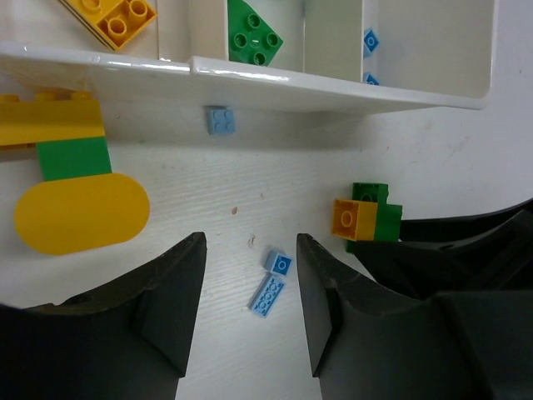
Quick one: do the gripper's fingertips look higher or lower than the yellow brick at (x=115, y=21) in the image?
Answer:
In the image, the gripper's fingertips appear lower than the yellow brick at (x=115, y=21).
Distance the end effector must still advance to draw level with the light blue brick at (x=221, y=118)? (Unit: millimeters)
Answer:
101 millimeters in the pointing direction.
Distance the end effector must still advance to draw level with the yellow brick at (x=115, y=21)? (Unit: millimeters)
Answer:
103 millimeters in the pointing direction.
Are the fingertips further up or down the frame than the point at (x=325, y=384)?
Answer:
In the frame, the fingertips appear further up.
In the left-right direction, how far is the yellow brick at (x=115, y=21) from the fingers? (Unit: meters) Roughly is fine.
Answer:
From here, 0.08 meters to the left.
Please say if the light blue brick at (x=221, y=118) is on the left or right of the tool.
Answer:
Should be left.
